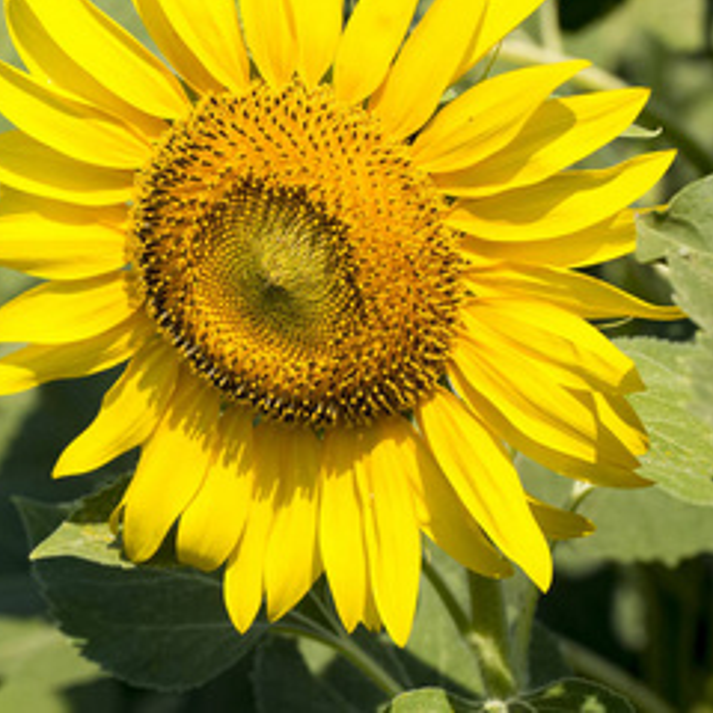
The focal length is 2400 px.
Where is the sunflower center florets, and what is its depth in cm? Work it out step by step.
Location: (298, 256)
Edge pixels: (185, 120), (414, 402)
Apparent span = sqrt((414 - 185)^2 + (402 - 120)^2) = 363 px
True span ≈ 9.2 cm
Depth = focal length * true span / apparent span = 2400 * 9.2 / 363 = 60.8 cm
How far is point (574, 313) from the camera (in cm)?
57.9
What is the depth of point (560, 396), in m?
0.574
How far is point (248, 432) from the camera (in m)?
0.622
